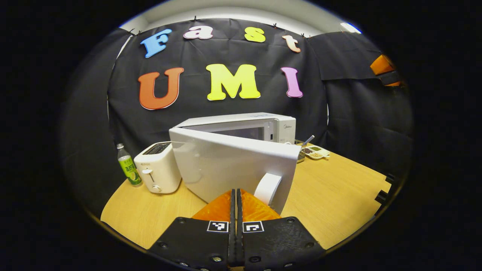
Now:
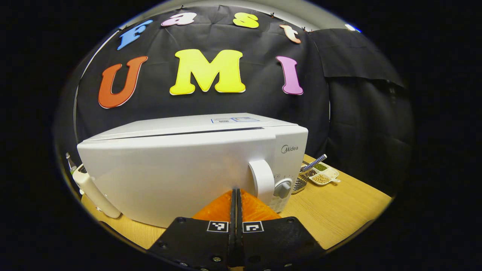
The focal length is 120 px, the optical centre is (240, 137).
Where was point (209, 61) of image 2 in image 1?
[233, 74]
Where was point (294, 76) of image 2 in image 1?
[295, 83]
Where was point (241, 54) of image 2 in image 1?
[255, 68]
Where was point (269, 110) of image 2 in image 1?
[278, 109]
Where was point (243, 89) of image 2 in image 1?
[259, 95]
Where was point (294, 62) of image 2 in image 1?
[295, 71]
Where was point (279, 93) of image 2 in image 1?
[284, 96]
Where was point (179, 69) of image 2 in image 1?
[211, 80]
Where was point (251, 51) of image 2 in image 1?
[262, 64]
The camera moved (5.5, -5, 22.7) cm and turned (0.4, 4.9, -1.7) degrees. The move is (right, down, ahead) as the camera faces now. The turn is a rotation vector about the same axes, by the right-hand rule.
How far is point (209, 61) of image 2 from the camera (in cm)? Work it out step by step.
Same point in image 1: (233, 74)
Lens distortion: too large to triangulate
Depth by eye ≈ 44.1 cm
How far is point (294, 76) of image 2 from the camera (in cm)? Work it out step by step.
Same point in image 1: (295, 83)
Lens distortion: too large to triangulate
Depth by eye ≈ 57.7 cm
